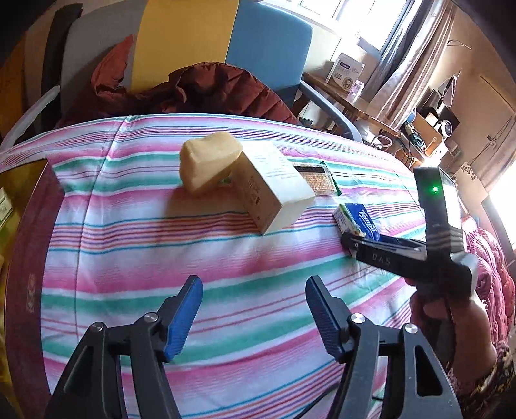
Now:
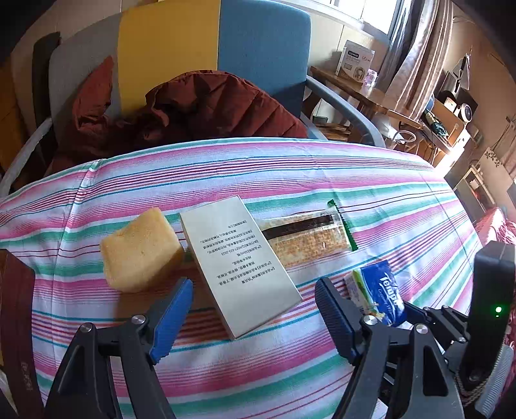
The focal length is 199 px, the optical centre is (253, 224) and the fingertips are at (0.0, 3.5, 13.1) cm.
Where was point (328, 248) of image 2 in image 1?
[321, 189]
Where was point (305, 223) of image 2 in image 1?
[307, 168]
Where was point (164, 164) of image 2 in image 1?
[198, 124]
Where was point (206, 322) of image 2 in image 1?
[243, 221]
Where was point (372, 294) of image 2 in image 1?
[354, 219]
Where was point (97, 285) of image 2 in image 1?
[145, 194]
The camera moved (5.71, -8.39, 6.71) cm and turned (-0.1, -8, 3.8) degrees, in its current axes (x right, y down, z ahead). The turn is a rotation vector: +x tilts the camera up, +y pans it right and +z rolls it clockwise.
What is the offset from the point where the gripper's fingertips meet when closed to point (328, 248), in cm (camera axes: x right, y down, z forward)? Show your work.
Match in image 1: (321, 189)
Lens distortion: too large to triangulate
Depth ≈ 18.2 cm
Right of the camera ≈ 7.3 cm
Down from the camera ≈ 2.3 cm
Offset = (right, down, depth) - fingertips = (7.3, 2.3, 18.2) - (0.0, 3.5, 13.1) = (7.3, -1.2, 5.1) cm
Is that point where the fingertips would close? no
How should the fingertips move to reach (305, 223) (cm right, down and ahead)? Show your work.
Match in image 1: (307, 168)
Lens distortion: too large to triangulate
Depth ≈ 18.2 cm
Right of the camera = (x - centre x) × depth / focal length = (305 - 253) × 18.2 / 199 = 4.8 cm
Down from the camera = (y - centre y) × depth / focal length = (223 - 224) × 18.2 / 199 = -0.1 cm
Offset = (right, down, depth) - fingertips = (4.8, -0.1, 18.2) - (0.0, 3.5, 13.1) = (4.8, -3.6, 5.1) cm
Is that point where the fingertips would close? no
